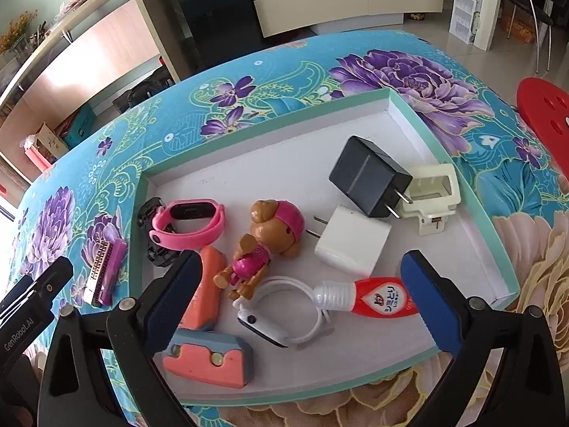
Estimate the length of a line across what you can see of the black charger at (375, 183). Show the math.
Actual span ≈ 5.6 cm
Opposite edges: (340, 153), (397, 202)
Span in the image = √((397 - 340)² + (202 - 153)²) = 75 px
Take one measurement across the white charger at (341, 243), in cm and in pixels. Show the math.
Actual span ≈ 4.1 cm
Opposite edges: (333, 266), (355, 211)
Span in the image = √((355 - 333)² + (266 - 211)²) = 59 px
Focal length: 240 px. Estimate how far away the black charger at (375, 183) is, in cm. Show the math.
Depth = focal length · actual span / span in the image = 240 · 5.6 / 75 = 17.9 cm
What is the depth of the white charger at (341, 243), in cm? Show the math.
Depth = focal length · actual span / span in the image = 240 · 4.1 / 59 = 16.7 cm
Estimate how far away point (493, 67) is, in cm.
98.6
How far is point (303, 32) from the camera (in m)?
1.312
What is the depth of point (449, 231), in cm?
17.0
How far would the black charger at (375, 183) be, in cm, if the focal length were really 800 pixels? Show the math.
Depth = focal length · actual span / span in the image = 800 · 5.6 / 75 = 59.7 cm
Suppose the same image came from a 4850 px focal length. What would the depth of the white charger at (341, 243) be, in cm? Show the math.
Depth = focal length · actual span / span in the image = 4850 · 4.1 / 59 = 337.0 cm
